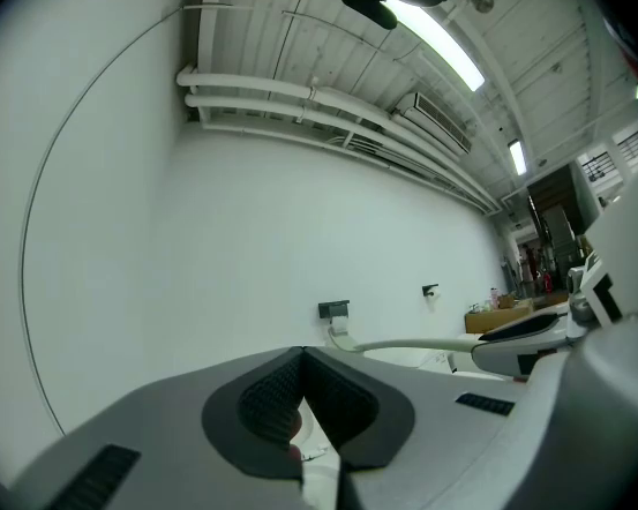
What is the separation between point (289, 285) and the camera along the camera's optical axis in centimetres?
106.2

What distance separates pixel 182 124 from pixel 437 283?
117.49 inches

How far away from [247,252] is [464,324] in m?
2.564

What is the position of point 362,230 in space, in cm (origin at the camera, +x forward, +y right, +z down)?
(148.4, 38.0, -21.5)

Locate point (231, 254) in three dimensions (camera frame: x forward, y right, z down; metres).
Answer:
(0.974, -0.527, -0.006)

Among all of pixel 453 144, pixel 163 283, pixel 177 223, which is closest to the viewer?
pixel 163 283

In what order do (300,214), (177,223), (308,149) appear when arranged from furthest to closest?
1. (308,149)
2. (300,214)
3. (177,223)

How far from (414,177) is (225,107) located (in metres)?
2.455

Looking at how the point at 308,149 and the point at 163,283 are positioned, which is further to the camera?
the point at 308,149

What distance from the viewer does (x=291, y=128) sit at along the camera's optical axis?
1.606 metres

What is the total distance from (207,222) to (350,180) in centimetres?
132.9

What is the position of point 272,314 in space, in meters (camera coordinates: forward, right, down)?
(0.966, -0.269, 0.350)

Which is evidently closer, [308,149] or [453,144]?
[308,149]

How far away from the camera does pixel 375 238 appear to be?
1517 mm

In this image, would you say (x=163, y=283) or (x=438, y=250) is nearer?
(x=163, y=283)

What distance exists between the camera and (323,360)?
0.285 ft

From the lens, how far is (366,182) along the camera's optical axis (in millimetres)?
1746

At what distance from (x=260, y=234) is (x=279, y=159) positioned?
0.750 m

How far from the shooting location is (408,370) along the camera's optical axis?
0.230 ft

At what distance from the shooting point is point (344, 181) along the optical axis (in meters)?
1.607

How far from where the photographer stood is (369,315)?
1.239 meters

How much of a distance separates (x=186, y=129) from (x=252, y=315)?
5.432 feet

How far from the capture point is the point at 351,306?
119.7 centimetres
